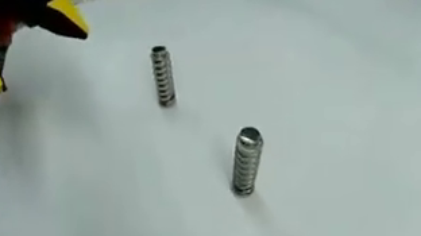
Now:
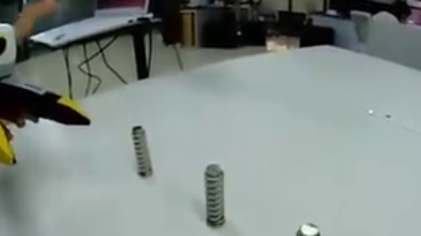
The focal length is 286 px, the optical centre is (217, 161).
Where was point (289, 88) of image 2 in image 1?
[353, 12]
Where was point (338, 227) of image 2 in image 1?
[380, 224]
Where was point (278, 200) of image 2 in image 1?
[321, 169]
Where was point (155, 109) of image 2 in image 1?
[191, 17]
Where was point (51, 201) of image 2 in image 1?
[56, 131]
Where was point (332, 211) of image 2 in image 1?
[380, 199]
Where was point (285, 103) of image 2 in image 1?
[347, 30]
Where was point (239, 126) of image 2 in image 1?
[290, 50]
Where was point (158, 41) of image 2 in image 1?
out of view
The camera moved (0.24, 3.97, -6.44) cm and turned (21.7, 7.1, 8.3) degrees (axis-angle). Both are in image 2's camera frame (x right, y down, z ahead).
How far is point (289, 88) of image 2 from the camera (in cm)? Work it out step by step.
In image 1: (353, 12)
Lens distortion: too large to triangulate
Depth by eye ≈ 58.0 cm
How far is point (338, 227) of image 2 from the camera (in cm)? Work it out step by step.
In image 1: (380, 224)
Lens distortion: too large to triangulate
Depth by eye ≈ 23.8 cm
